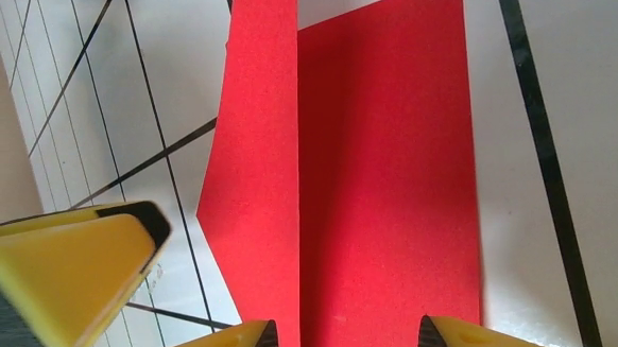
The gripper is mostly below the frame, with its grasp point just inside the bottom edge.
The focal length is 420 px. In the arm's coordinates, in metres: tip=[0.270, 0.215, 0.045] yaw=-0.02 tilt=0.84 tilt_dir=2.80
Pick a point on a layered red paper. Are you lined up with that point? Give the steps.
Layered red paper: at (338, 218)
Going straight down, the gripper lands at: (436, 290)
Error right in the picture ≈ -0.037 m
Error up in the picture ≈ 0.013 m
Picture right, in the arm's axes = (cos(yaw), sin(yaw)) = (cos(-0.02), sin(-0.02)) = (1.000, -0.020)
Picture up, in the arm's axes = (-sin(yaw), cos(yaw)) = (0.020, 1.000)
Move = error right × picture right + error up × picture up = -0.037 × (1.000, -0.020) + 0.013 × (0.020, 1.000) = (-0.037, 0.014) m
Target = tip + move = (0.270, 0.215) + (-0.037, 0.014) = (0.233, 0.229) m
Length of the move = √((-0.037)² + 0.014²) = 0.040 m
Lined up (within 0.02 m)? 0.040 ≥ 0.02, so no
